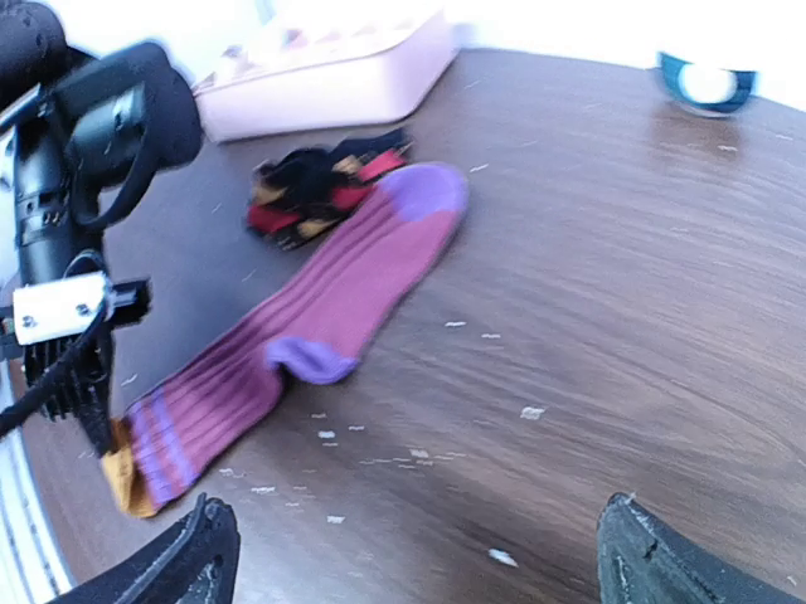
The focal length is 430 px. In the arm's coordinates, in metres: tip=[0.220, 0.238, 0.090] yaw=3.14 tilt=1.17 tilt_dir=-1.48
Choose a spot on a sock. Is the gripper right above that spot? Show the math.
Sock: pixel (311, 330)
Going straight down, the gripper lands at: (461, 564)
Offset right in the image ≈ -0.077 m
Offset up in the image ≈ 0.133 m
Image right, in the arm's axes = (cos(yaw), sin(yaw)) = (cos(3.14), sin(3.14)) = (-1.000, 0.002)
Image up, in the arm's axes = (-sin(yaw), cos(yaw)) = (-0.002, -1.000)
Move = offset right × image right + offset up × image up = -0.077 × (-1.000, 0.002) + 0.133 × (-0.002, -1.000) = (0.077, -0.133) m
Target = tip + move = (0.220, 0.238) + (0.077, -0.133) = (0.297, 0.105) m
Length of the move = √(0.077² + (-0.133)²) = 0.154 m
Lined up (within 0.02 m)? 0.154 ≥ 0.02, so no
